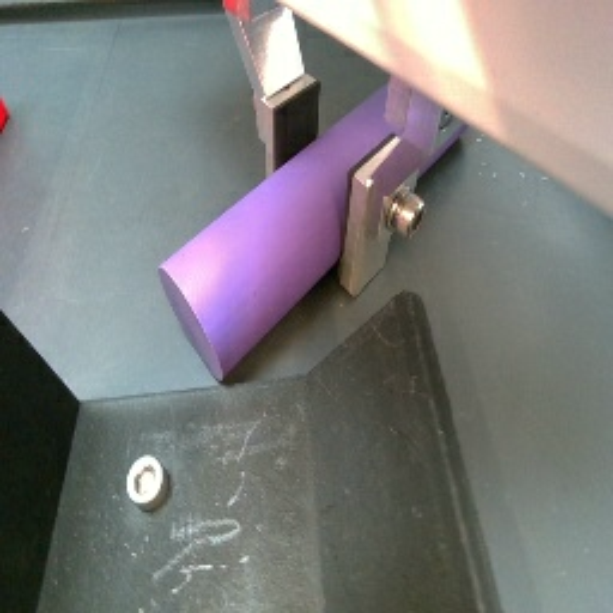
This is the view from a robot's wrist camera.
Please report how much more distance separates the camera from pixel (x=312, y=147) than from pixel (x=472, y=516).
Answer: 71 millimeters.
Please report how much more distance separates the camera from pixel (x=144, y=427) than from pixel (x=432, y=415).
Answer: 30 millimeters.
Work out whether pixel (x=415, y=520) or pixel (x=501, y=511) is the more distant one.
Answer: Pixel (x=501, y=511).
